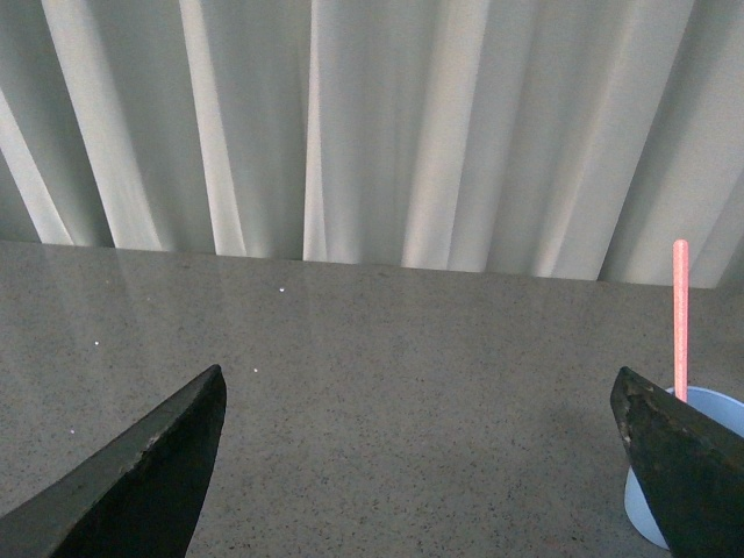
So is the blue cup at pixel (722, 407) left of the fingers, or right of them? Reply in plain English.
Answer: Horizontally, the blue cup at pixel (722, 407) is offset from the gripper to the right.
How far must the jaws travel forward to reach the level of the blue cup at pixel (722, 407)? Reply in plain English.
Answer: Along the gripper's pointing direction, the blue cup at pixel (722, 407) lies ahead of the fingertips by 16.7 cm.
